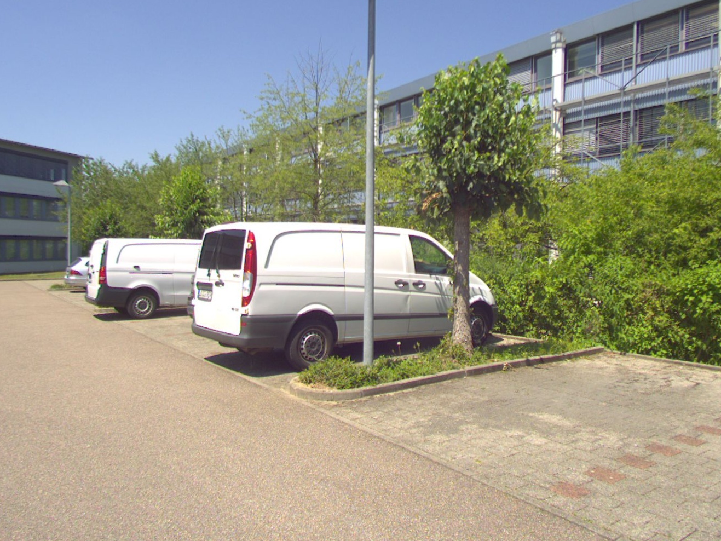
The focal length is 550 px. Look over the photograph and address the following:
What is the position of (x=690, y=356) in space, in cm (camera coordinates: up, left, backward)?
(-116, -458, -769)

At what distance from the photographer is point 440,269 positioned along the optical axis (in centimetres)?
814

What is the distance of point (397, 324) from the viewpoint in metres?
7.77

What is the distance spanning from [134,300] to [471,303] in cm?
869

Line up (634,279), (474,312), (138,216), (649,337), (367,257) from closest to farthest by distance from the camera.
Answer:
(367,257) → (474,312) → (649,337) → (634,279) → (138,216)

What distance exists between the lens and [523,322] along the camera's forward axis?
9567 mm

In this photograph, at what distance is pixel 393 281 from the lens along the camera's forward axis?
7714 mm

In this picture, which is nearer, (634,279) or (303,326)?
(303,326)

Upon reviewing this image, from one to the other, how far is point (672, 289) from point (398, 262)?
13.0ft

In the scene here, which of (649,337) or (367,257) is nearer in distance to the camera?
(367,257)

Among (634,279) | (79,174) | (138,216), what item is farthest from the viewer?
(79,174)

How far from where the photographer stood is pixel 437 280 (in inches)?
327

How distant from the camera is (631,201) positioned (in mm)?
10349

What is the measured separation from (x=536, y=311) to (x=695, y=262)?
9.53 ft

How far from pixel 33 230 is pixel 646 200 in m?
46.1

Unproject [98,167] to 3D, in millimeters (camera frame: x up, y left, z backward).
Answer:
(7103, 18550, -38276)

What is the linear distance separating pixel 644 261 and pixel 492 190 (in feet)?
17.4

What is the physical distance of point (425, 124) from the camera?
7.06m

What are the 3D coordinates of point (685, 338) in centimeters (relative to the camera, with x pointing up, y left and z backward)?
(-91, -453, -772)

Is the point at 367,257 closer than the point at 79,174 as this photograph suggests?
Yes

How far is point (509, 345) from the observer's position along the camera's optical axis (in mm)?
9031

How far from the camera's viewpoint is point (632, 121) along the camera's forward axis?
22.5 meters

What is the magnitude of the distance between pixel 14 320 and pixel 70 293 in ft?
34.5
